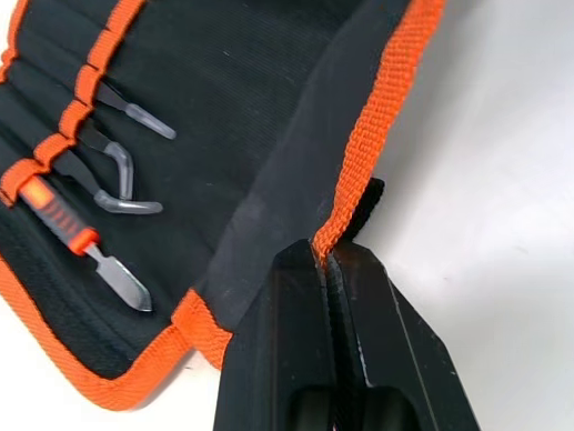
point (473,153) distance to camera (inches): 4.2
d(point (569,423), point (295,314)) (inches): 2.6
point (295,314) camera range (inches): 2.5
point (391,89) z-depth (inches): 4.0
point (503,31) depth (inches): 4.3
sensor-to-point (392,341) distance (inches): 2.5
farther from viewpoint point (569,423) vs point (86,4): point (86,4)
